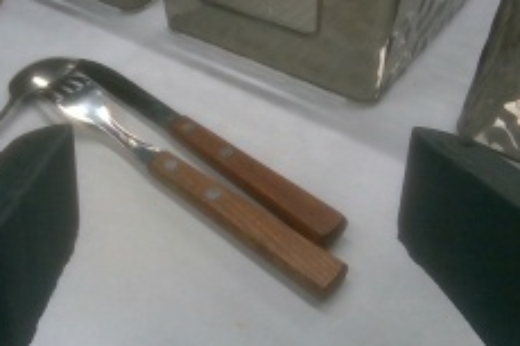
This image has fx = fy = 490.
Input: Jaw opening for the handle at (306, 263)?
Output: 0.6 in
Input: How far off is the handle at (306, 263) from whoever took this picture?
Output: 7.2 in
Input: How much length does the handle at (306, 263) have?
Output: 3.8 in
